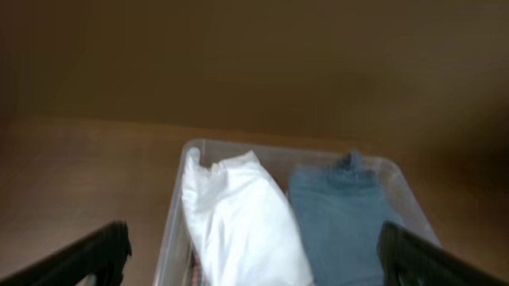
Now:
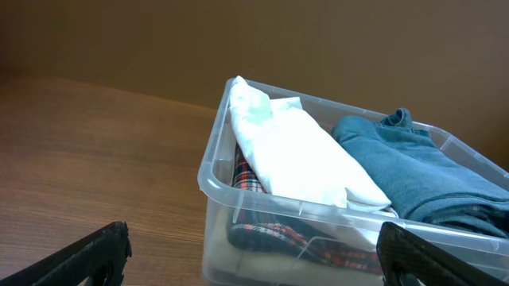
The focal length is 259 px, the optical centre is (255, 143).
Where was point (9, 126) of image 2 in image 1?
out of view
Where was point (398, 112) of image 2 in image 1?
[348, 154]
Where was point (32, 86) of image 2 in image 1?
[5, 136]
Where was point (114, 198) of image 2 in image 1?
hidden
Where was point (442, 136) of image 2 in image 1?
[389, 172]
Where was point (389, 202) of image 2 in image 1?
[310, 284]
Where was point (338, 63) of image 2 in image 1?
[303, 81]
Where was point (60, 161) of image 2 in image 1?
[48, 235]
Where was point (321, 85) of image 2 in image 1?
[288, 101]
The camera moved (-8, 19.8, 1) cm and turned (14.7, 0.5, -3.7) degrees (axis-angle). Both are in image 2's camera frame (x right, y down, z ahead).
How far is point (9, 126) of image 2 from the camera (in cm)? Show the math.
Same point in image 1: out of view, so can't triangulate
Depth ≈ 38.0 cm
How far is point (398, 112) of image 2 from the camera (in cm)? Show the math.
Same point in image 1: (348, 154)
Lens distortion: small
Without the rotation = (348, 154) rotated by (-14.7, -0.5, 3.7) degrees = (347, 229)
Parallax in y = 229 - 112 = 117 px
Pixels from centre = 229 - 143 = 86 px
Depth = (focal length · move down - pixels from centre · move ahead) / parallax = (259 · 19.8 - 86 · 1) / 117 = (5128.2 - 86) / 117 = 5042.2 / 117 = 43.1 cm
